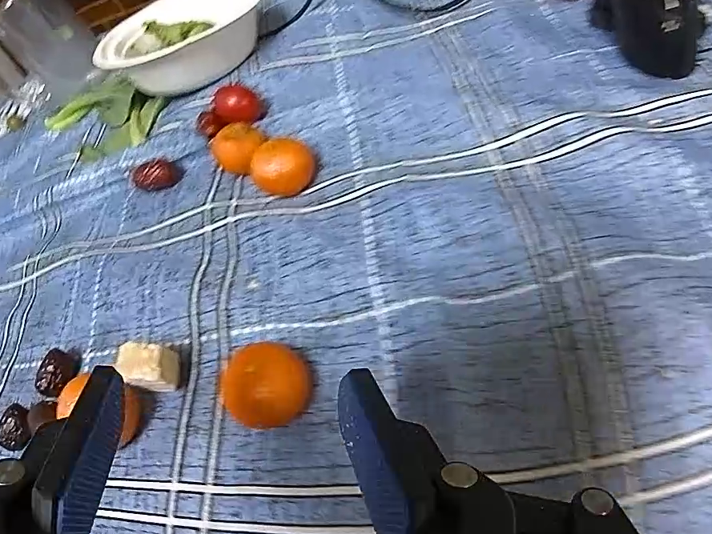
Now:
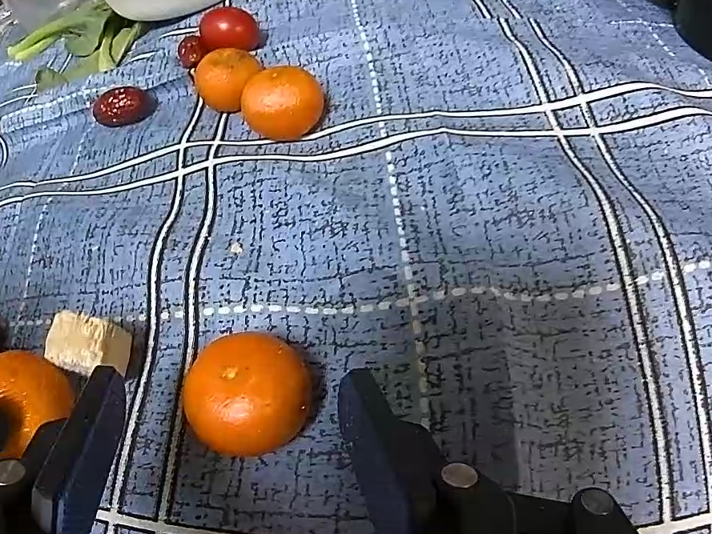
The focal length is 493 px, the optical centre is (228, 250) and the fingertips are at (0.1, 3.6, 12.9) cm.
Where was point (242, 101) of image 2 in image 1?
[250, 167]
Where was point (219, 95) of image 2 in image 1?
[233, 163]
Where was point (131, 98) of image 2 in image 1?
[163, 168]
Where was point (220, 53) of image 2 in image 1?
[231, 128]
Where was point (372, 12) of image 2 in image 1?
[352, 76]
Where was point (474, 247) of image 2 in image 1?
[426, 267]
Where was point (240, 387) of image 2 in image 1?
[258, 380]
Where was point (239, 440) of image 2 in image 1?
[260, 419]
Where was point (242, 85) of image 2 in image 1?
[249, 154]
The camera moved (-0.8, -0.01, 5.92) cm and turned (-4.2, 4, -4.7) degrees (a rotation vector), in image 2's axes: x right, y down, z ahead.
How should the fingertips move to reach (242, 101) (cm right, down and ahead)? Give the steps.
Same point in image 1: (250, 167)
Lens distortion: too large to triangulate
Depth ≈ 20.1 cm
Right of the camera ≈ 0.6 cm
Down from the camera ≈ -6.3 cm
Offset = (right, down, depth) - fingertips = (0.6, -6.3, 20.1) - (0.1, 3.6, 12.9) = (0.5, -9.9, 7.2) cm
Between the fingers? no
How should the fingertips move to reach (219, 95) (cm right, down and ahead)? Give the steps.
Same point in image 1: (233, 163)
Lens distortion: too large to triangulate
Depth ≈ 21.7 cm
Right of the camera ≈ -0.4 cm
Down from the camera ≈ -7.1 cm
Offset = (right, down, depth) - fingertips = (-0.4, -7.1, 21.7) - (0.1, 3.6, 12.9) = (-0.5, -10.7, 8.8) cm
Between the fingers? no
